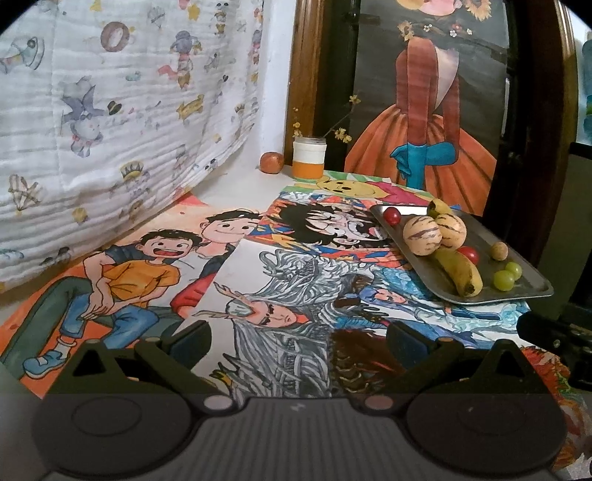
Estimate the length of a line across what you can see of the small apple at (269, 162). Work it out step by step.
Actual size ≈ 6.3 cm
Edges: (259, 162), (283, 164)
Size in the image = √((283 - 259)² + (164 - 162)²) = 24 px
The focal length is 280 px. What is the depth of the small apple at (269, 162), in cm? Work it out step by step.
Distance from the camera = focal length × actual size / size in the image = 280 × 6.3 / 24 = 73.5 cm
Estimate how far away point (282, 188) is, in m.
0.58
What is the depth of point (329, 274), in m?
0.27
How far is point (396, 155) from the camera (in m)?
0.89
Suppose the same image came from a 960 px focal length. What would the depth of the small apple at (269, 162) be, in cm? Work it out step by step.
Distance from the camera = focal length × actual size / size in the image = 960 × 6.3 / 24 = 252.0 cm
